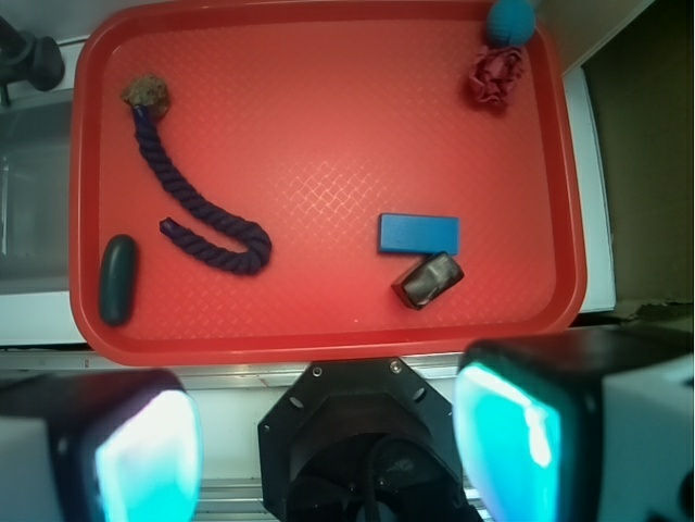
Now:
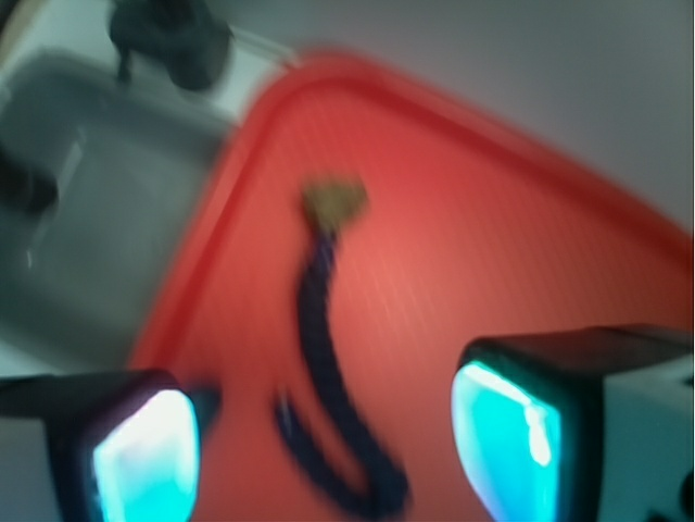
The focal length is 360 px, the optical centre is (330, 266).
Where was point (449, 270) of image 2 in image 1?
[245, 104]
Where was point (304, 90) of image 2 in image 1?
[110, 47]
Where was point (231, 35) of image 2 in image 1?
[59, 45]
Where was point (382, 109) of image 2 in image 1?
[161, 32]
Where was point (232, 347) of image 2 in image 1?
[130, 217]
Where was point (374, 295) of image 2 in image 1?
[203, 143]
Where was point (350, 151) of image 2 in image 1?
[152, 67]
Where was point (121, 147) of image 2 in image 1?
[23, 144]
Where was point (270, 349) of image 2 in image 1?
[154, 207]
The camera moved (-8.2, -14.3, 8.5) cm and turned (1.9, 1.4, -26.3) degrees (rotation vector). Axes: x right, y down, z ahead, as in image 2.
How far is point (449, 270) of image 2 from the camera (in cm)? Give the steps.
Match in image 1: (245, 104)
Lens distortion: small
Corrected for the turn = (245, 104) rotated by (-1.9, -1.4, 26.3) degrees = (315, 95)
Parallax in y = 95 - 270 = -175 px
Pixels from centre = 95 - 266 = -171 px
Depth = (focal length * move down - pixels from centre * move ahead) / parallax = (360 * (-14.3) - (-171) * 8.5) / (-175) = (-5148 - (-1453.5)) / (-175) = -3694.5 / (-175) = 21.1 cm
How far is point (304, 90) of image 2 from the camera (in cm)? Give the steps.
Match in image 1: (110, 47)
Lens distortion: too large to triangulate
Depth by eye ≈ 21.1 cm
